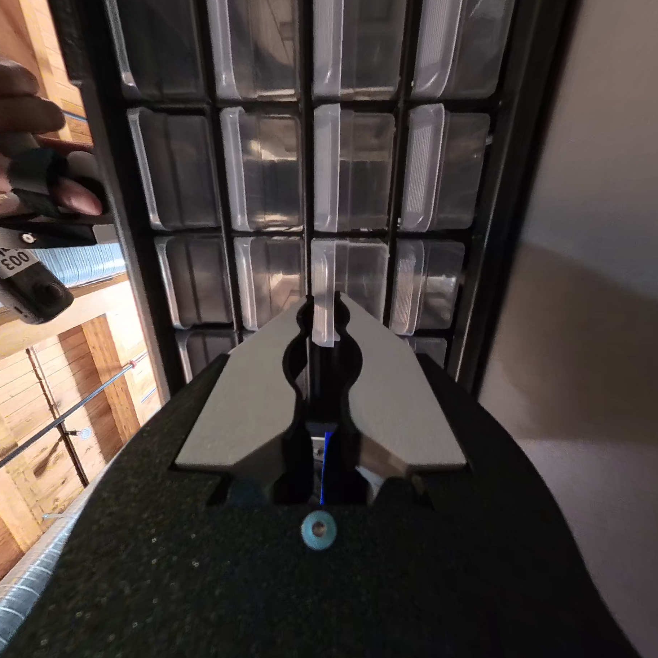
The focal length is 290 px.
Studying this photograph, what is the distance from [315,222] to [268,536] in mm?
141

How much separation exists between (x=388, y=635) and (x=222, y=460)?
4.2 centimetres

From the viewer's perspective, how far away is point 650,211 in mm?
89

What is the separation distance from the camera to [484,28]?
126mm

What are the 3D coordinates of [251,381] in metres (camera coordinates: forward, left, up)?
(0.085, 0.023, -0.015)

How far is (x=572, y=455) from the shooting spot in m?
0.12

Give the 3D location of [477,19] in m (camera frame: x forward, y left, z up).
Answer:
(0.125, -0.063, 0.133)

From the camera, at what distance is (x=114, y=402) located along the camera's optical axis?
3.46 meters

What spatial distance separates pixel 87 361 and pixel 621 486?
4109 millimetres

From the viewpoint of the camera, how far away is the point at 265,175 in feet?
0.49

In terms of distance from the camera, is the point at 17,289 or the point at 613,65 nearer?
the point at 613,65

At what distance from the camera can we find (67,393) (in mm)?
2915

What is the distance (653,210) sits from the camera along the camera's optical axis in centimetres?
8.8

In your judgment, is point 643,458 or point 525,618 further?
point 643,458

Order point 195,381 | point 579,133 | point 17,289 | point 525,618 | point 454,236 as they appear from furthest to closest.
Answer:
point 17,289 > point 454,236 > point 579,133 > point 195,381 > point 525,618

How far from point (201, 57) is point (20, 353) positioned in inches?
139.06

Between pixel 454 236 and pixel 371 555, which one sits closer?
pixel 371 555

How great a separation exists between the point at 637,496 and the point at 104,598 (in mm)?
136

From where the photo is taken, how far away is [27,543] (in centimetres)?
244.2

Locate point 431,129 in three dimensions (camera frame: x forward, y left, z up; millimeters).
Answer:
(133, -46, 91)

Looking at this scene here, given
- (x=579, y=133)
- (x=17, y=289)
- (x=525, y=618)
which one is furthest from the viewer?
(x=17, y=289)

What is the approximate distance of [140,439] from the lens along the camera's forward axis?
0.07 m

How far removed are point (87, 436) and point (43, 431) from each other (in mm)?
789
